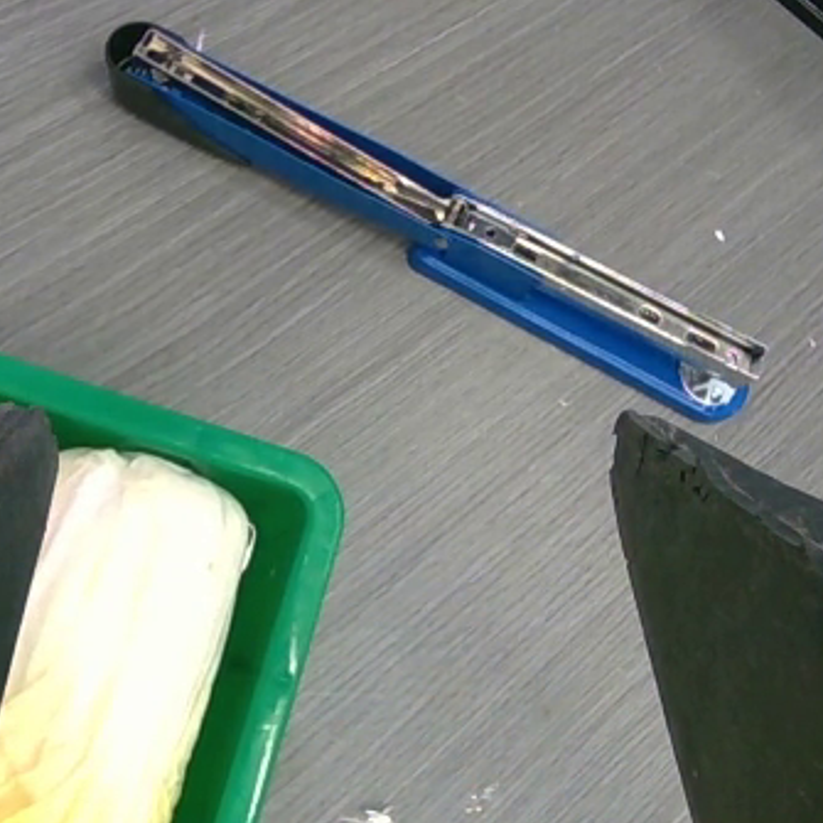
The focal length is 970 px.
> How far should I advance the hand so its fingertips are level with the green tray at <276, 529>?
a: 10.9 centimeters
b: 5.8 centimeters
b
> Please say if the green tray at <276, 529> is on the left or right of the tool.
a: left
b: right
a
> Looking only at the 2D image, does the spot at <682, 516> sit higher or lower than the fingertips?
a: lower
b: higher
a
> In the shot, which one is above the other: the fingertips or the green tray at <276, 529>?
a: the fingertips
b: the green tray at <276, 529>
a
